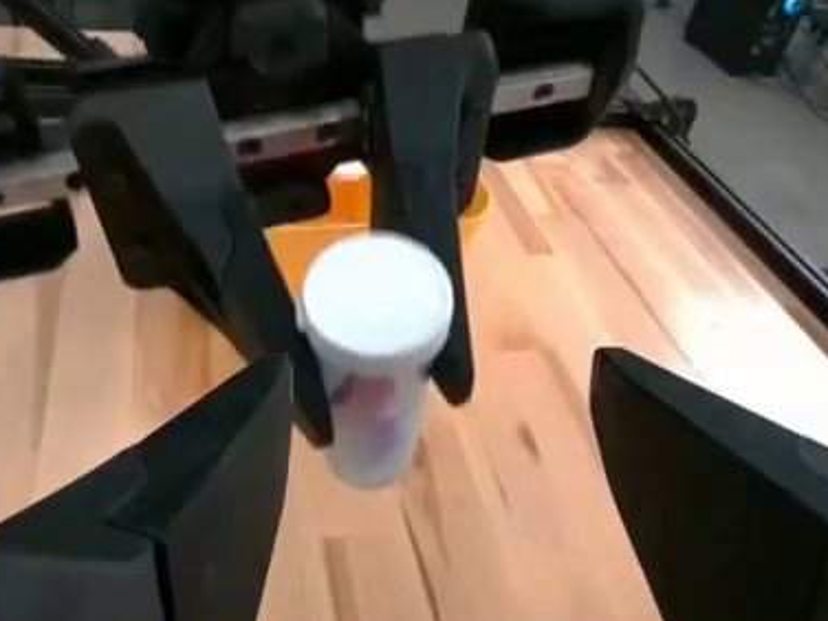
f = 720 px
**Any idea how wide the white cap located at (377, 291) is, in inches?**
About 1.0 in

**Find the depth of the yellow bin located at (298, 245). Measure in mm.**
About 411 mm

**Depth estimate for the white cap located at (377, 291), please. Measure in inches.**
About 4.9 in

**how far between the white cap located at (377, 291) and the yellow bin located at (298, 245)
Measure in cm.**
About 29.2 cm

